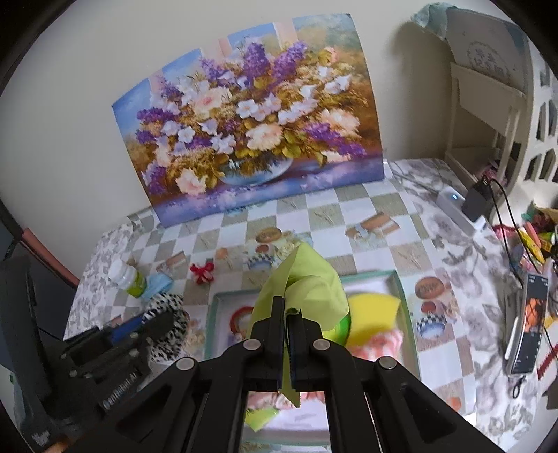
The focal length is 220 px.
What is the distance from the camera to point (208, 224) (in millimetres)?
493

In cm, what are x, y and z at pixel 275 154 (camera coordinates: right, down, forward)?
(-1.5, -18.8, 41.6)

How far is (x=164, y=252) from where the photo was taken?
48.2 centimetres

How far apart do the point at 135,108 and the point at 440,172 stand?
754 millimetres

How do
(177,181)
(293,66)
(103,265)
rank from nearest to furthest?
(293,66) → (177,181) → (103,265)

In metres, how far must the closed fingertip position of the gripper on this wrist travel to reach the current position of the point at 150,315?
0.121

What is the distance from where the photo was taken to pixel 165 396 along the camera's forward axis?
0.052 meters

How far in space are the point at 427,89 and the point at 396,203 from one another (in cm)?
32.4

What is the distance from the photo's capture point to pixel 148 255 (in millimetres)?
494

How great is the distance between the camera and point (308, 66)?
29.9 centimetres

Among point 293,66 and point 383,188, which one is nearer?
point 293,66

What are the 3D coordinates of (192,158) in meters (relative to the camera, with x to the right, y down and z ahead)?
(-0.204, -0.196, 0.424)

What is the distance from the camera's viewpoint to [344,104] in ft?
1.120

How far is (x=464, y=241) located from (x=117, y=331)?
0.509 m

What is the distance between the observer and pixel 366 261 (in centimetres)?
33.2

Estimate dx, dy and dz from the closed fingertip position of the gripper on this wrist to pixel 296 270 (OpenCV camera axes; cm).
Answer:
(0.8, -1.9, 1.5)

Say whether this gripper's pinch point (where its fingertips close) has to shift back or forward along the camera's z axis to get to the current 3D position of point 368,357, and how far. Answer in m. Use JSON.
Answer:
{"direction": "forward", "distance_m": 0.053}

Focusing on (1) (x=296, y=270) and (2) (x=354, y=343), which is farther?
(2) (x=354, y=343)

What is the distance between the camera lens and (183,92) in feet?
1.082

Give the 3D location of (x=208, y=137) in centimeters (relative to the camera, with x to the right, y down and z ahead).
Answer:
(-15.9, -23.0, 39.5)

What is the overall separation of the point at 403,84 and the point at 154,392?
0.603 meters

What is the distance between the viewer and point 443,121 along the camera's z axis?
374 mm

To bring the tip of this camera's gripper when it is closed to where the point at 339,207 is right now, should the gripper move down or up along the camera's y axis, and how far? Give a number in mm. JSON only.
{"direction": "up", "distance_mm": 112}

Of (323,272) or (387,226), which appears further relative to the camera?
(387,226)

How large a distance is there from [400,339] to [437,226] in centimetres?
24.9

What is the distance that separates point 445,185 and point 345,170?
24.7cm

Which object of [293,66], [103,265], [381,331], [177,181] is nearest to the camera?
[381,331]
